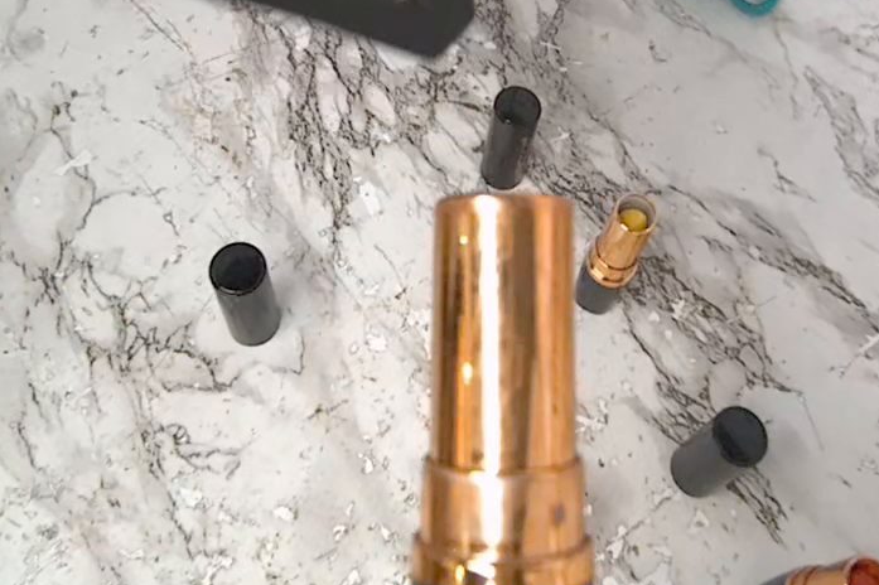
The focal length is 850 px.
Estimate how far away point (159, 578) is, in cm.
28.6
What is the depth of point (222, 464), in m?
0.305
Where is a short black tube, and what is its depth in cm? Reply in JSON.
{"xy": [242, 281], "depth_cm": 29.9}
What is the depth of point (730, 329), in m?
0.356
